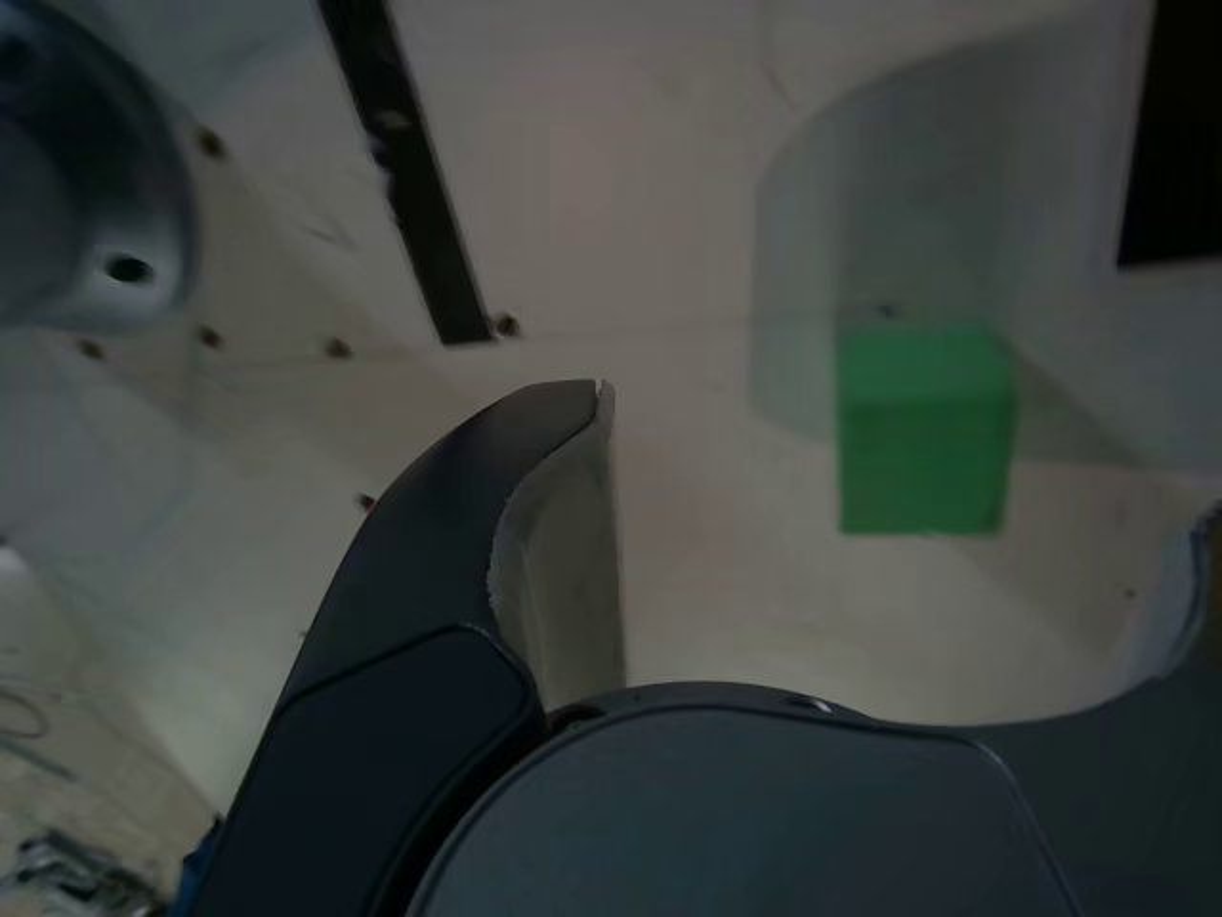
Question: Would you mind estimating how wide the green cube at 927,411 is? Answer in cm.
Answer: Maybe 4.8 cm.

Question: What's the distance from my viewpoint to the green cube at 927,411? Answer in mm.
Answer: 213 mm, roughly.

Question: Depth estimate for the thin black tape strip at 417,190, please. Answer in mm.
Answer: The depth is 215 mm.

